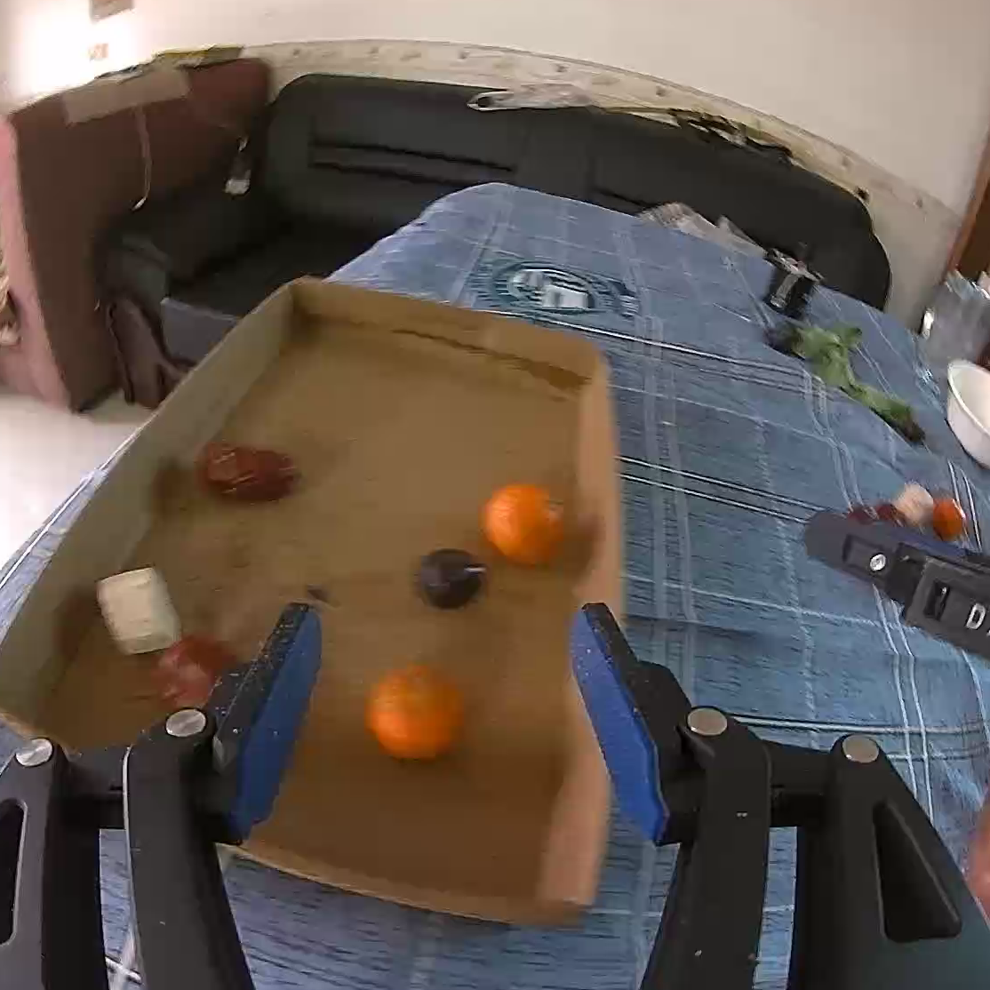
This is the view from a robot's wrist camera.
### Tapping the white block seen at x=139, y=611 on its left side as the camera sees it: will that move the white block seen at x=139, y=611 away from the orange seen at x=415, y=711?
no

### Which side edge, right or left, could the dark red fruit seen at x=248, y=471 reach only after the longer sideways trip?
right

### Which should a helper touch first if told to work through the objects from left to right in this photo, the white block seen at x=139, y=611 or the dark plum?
the white block

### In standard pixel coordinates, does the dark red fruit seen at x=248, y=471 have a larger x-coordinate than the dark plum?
no

